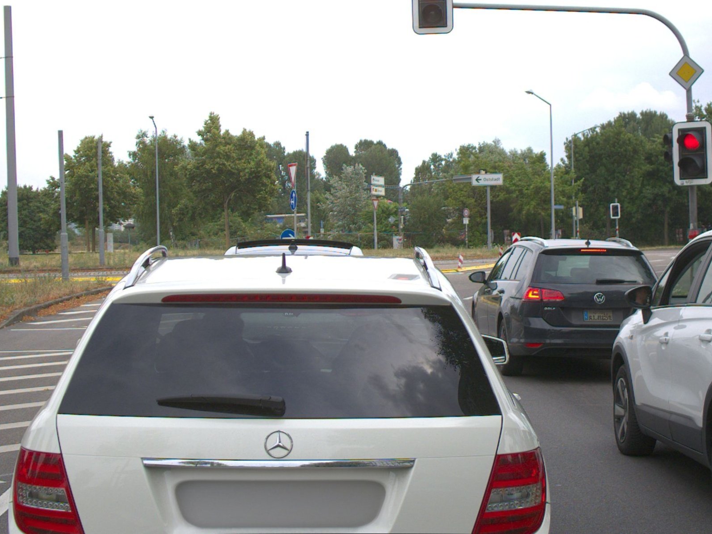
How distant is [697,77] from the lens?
24.0 meters

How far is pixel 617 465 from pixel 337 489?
246 inches

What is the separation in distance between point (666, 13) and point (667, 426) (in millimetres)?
15784

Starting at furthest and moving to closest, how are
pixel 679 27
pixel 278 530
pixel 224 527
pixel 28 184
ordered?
pixel 28 184 > pixel 679 27 > pixel 278 530 > pixel 224 527

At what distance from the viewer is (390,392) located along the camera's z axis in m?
4.47

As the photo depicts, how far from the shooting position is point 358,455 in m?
4.28

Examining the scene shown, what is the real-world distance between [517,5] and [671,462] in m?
15.0

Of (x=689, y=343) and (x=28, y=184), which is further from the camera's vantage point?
(x=28, y=184)

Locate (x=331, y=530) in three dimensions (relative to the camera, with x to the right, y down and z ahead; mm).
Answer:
(-67, 715, 4162)

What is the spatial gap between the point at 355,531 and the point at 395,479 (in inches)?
8.5

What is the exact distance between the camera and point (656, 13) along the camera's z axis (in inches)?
947

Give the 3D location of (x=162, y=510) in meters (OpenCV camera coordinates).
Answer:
(-0.55, 0.68, 4.29)

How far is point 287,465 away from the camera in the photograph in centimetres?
421

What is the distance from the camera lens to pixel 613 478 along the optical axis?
9.63 m

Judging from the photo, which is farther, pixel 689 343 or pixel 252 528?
pixel 689 343

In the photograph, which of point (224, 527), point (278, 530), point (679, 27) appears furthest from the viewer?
point (679, 27)

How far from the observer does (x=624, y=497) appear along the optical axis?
910 centimetres

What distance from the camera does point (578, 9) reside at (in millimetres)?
24204

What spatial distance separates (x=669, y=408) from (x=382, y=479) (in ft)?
17.5

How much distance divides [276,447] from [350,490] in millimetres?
243

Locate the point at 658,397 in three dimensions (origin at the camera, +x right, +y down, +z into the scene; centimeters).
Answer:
(191, 82, 966)

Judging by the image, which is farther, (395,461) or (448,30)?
(448,30)

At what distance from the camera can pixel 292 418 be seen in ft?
14.2
